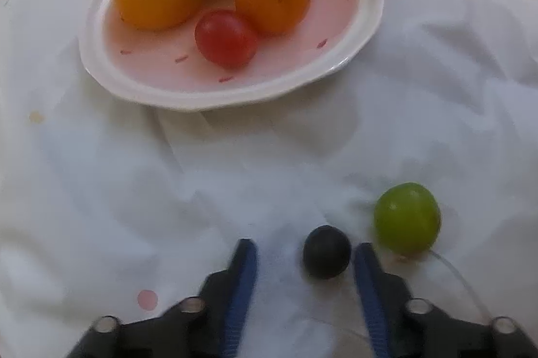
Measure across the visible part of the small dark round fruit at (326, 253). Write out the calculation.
Actual size ≈ 2.4 cm
Edges: (320, 279), (333, 226)
Size in pixels = √((333 − 320)² + (279 − 226)²) = 55 px
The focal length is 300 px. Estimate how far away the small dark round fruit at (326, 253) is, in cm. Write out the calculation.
Distance = focal length × actual size ÷ size in pixels = 300 × 2.4 ÷ 55 = 13.1 cm
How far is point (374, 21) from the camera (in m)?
0.146
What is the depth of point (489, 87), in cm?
16.0
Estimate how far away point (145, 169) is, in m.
0.131
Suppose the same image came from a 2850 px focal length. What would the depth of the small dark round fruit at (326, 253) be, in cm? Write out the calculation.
Distance = focal length × actual size ÷ size in pixels = 2850 × 2.4 ÷ 55 = 124.4 cm
